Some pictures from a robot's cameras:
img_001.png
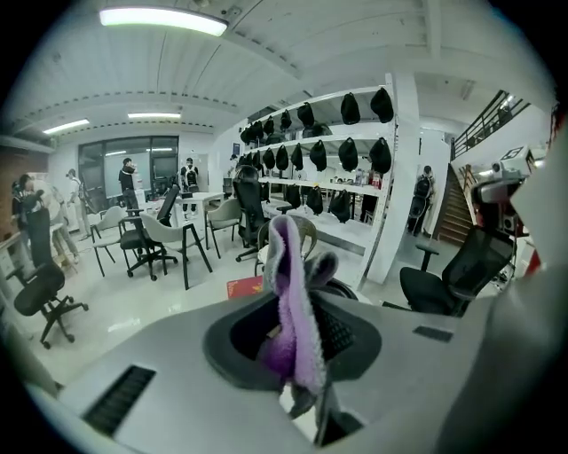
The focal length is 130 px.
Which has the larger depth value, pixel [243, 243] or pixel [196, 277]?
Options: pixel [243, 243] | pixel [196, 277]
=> pixel [243, 243]
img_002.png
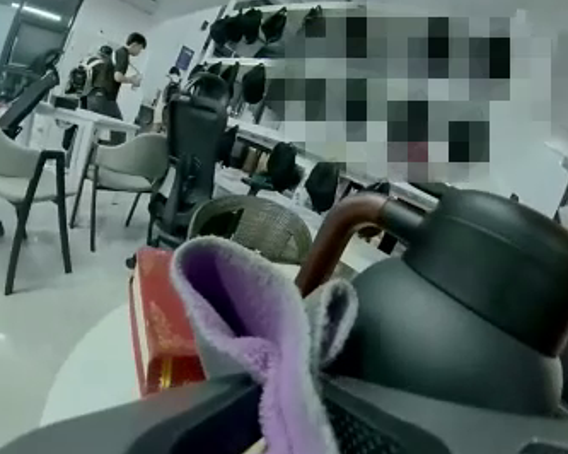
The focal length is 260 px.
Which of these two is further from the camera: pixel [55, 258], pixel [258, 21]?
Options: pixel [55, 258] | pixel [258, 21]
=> pixel [258, 21]
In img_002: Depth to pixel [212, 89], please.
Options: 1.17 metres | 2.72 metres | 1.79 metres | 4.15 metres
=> 1.17 metres
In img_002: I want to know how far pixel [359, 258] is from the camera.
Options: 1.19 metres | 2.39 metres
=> 1.19 metres
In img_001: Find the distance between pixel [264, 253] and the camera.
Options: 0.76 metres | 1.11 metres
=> 1.11 metres
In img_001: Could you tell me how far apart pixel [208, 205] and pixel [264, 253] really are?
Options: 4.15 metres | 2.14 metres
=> 4.15 metres
